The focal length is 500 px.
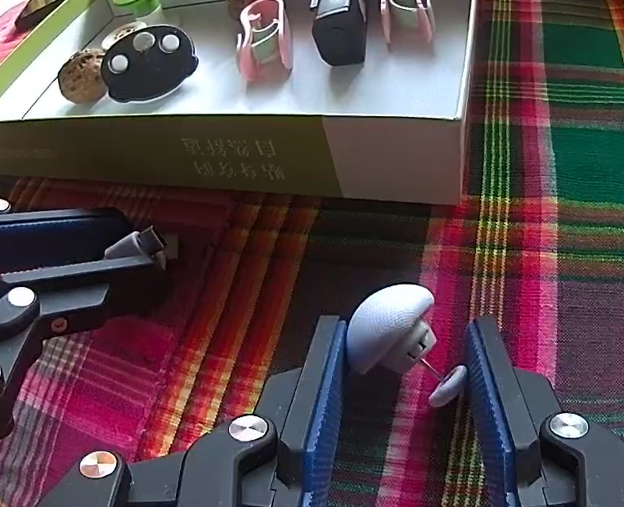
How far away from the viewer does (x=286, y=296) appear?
14.8 centimetres

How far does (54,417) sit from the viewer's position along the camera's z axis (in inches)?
5.58

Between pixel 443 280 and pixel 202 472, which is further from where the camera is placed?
pixel 443 280

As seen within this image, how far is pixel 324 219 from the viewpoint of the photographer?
0.526 ft

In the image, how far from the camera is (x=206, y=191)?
17.9cm

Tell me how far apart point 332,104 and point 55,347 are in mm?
137

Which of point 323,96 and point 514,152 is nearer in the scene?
point 514,152

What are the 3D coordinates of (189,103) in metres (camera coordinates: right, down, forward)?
(-0.056, -0.064, 0.212)

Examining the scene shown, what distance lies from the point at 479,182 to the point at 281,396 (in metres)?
0.098

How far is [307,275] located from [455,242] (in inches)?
1.75

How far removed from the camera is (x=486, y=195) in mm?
151

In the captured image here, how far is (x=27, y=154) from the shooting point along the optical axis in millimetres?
192

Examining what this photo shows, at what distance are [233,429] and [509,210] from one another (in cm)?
10.6

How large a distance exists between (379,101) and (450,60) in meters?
0.037

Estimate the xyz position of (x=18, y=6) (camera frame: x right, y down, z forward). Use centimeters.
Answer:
(-31.0, -23.3, 40.3)

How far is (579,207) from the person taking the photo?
13.9 cm

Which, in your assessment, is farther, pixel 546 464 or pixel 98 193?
pixel 98 193

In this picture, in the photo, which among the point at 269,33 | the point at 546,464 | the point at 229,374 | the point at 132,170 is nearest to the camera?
the point at 546,464

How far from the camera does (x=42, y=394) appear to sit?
14.7 centimetres

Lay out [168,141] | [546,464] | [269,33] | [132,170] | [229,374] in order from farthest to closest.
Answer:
[269,33], [132,170], [168,141], [229,374], [546,464]

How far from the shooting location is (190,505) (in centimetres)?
6.6

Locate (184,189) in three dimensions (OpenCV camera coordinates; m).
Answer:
(-0.048, -0.023, 0.183)

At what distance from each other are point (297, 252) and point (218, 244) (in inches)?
1.09
